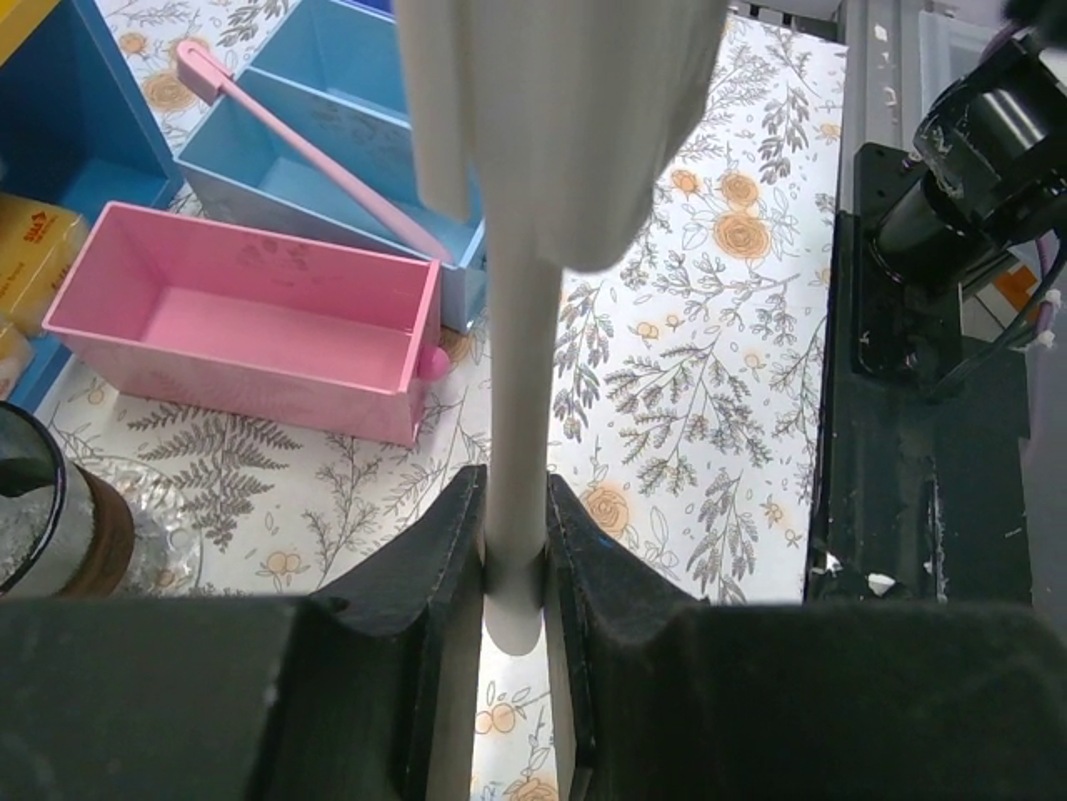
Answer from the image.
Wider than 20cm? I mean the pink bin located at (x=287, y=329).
no
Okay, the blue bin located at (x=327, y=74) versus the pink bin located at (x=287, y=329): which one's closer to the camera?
pink bin
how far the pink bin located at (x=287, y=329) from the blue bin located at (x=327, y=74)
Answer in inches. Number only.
7.6
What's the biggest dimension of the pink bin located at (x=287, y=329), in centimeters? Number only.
18.0
